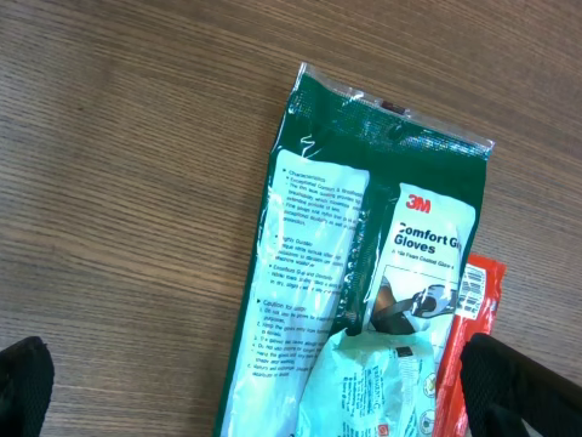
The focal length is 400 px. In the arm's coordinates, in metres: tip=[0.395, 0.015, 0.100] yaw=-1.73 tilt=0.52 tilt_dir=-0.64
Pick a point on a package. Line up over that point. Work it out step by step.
Package: pixel (371, 164)
Where the gripper would land: (201, 285)
Error right in the picture ≈ 0.089 m
Error up in the picture ≈ 0.064 m
Picture right, in the arm's axes = (cos(yaw), sin(yaw)) = (cos(-1.73), sin(-1.73)) = (-0.159, -0.987)
Picture up, in the arm's axes = (-sin(yaw), cos(yaw)) = (0.987, -0.159)
Move = error right · picture right + error up · picture up = 0.089 · (-0.159, -0.987) + 0.064 · (0.987, -0.159) = (0.049, -0.098) m
New position = tip + move = (0.395, 0.015) + (0.049, -0.098) = (0.444, -0.083) m
Distance to move = √(0.049² + (-0.098)²) = 0.110 m
Lined up before the move (within 0.02 m)? 0.110 ≥ 0.02, so no
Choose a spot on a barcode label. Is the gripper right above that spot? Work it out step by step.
Barcode label: pixel (473, 278)
Where the gripper would land: (201, 285)
Error right in the picture ≈ 0.163 m
Error up in the picture ≈ -0.001 m
Picture right, in the arm's axes = (cos(yaw), sin(yaw)) = (cos(-1.73), sin(-1.73)) = (-0.159, -0.987)
Picture up, in the arm's axes = (-sin(yaw), cos(yaw)) = (0.987, -0.159)
Move = error right · picture right + error up · picture up = 0.163 · (-0.159, -0.987) + (-0.001) · (0.987, -0.159) = (-0.027, -0.161) m
New position = tip + move = (0.395, 0.015) + (-0.027, -0.161) = (0.368, -0.146) m
Distance to move = √((-0.027)² + (-0.161)²) = 0.163 m
Lined up (within 0.02 m)? 0.163 ≥ 0.02, so no
